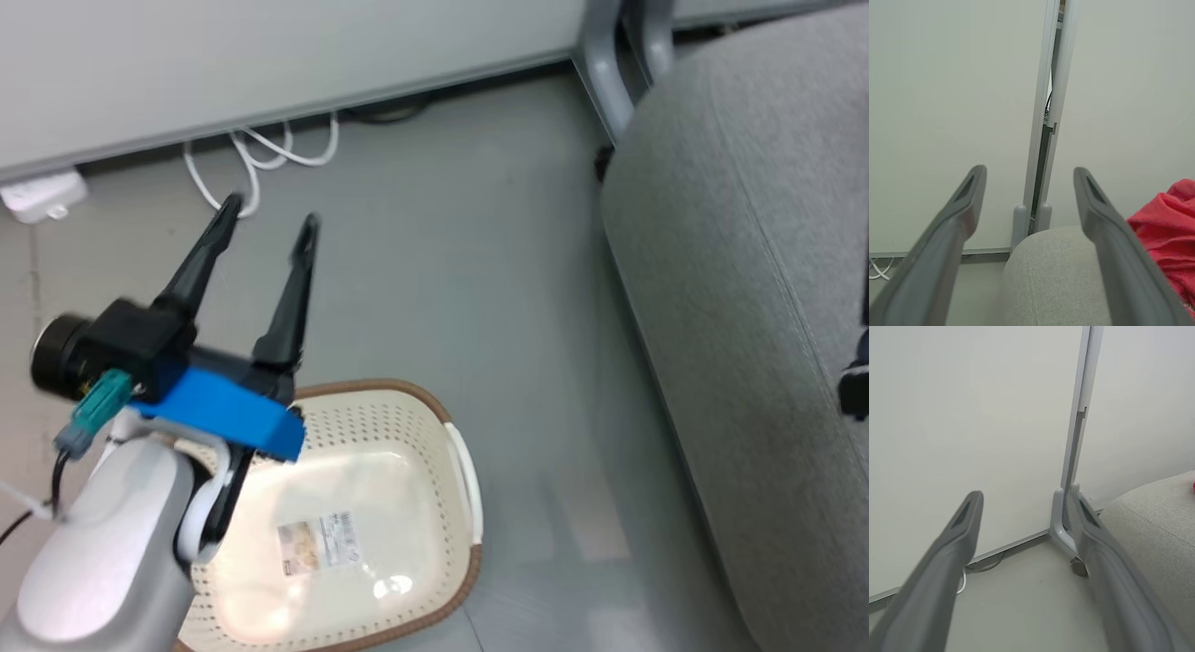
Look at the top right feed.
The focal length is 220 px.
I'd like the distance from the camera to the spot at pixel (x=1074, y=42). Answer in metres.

0.537

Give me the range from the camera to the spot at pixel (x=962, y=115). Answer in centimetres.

54.7

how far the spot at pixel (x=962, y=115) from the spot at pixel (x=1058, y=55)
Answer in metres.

0.280

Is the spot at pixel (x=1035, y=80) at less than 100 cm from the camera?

Yes

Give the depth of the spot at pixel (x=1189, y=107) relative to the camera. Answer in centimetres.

67.1

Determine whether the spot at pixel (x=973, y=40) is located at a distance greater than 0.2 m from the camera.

Yes

